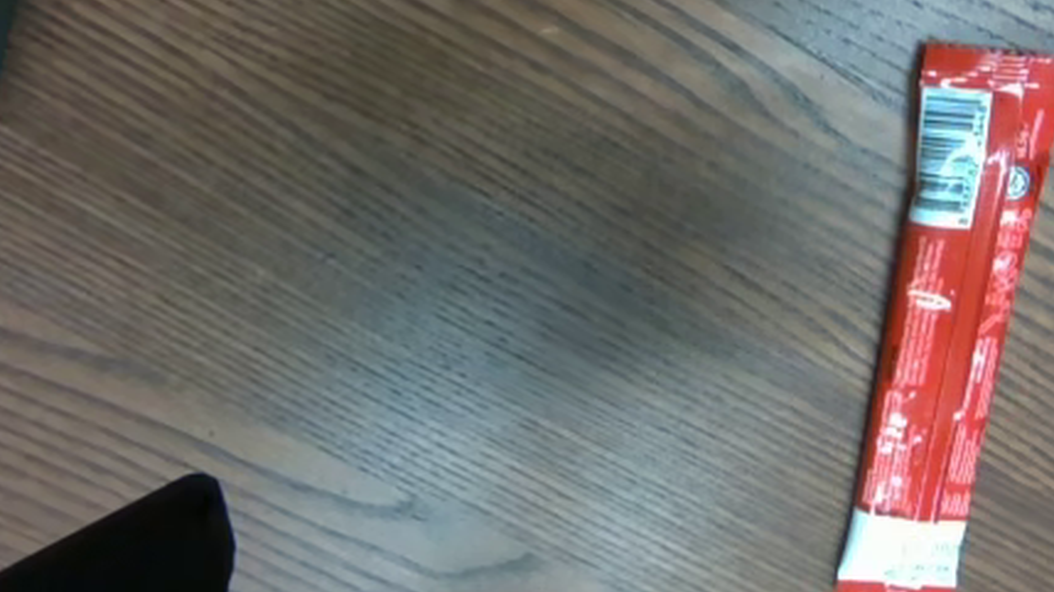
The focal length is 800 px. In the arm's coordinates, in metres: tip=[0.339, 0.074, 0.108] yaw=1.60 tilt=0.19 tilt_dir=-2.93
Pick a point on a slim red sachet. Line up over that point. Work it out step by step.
Slim red sachet: pixel (993, 92)
Going straight down, the gripper lands at: (653, 246)
Gap right in the image ≈ 0.079 m
Gap up in the image ≈ 0.042 m
Image right, in the arm's axes = (cos(yaw), sin(yaw)) = (cos(1.60), sin(1.60)) = (-0.029, 1.000)
Image up, in the arm's axes = (-sin(yaw), cos(yaw)) = (-1.000, -0.029)
Move = gap right · image right + gap up · image up = 0.079 · (-0.029, 1.000) + 0.042 · (-1.000, -0.029) = (-0.044, 0.078) m
Target = tip + move = (0.339, 0.074) + (-0.044, 0.078) = (0.295, 0.152) m
Length of the move = √((-0.044)² + 0.078²) = 0.090 m
Lined up to begin with (within 0.02 m)? 0.090 ≥ 0.02, so no
